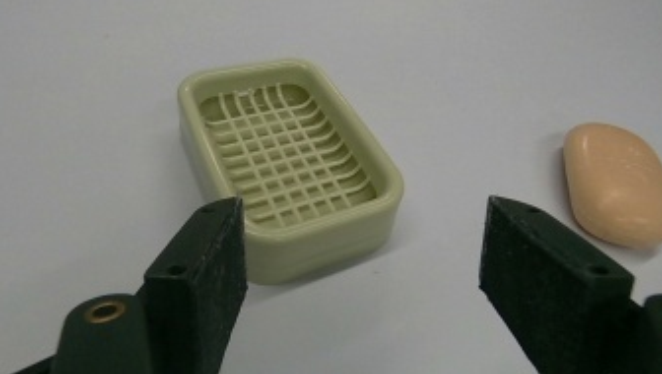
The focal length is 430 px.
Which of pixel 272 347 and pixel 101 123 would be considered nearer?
pixel 272 347

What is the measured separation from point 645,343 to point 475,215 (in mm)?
178

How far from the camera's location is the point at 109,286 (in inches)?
7.10

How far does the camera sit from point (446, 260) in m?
0.215

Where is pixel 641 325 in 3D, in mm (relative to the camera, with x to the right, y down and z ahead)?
(48, 22, 66)

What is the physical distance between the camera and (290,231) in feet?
0.576

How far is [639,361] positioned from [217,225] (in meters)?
0.076

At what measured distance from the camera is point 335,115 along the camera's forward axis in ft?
0.781

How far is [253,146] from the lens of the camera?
0.758 feet

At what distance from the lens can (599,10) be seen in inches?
17.75

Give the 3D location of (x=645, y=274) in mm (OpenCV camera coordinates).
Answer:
(166, 46, 227)

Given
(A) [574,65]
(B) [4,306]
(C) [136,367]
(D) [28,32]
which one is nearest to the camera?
(C) [136,367]

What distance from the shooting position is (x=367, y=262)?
0.208 metres

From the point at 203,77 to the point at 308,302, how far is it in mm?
134

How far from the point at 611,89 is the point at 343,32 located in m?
0.219

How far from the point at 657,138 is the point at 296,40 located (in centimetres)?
27.3

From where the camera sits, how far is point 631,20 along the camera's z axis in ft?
1.464

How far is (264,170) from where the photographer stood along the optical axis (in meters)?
0.219

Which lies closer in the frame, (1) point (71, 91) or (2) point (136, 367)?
(2) point (136, 367)

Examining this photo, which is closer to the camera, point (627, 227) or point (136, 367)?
point (136, 367)

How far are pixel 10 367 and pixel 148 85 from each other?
17.9 cm

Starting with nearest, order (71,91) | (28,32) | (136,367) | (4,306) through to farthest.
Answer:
(136,367)
(4,306)
(71,91)
(28,32)

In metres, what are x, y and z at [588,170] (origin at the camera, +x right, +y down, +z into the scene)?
(0.146, -0.009, 0.247)
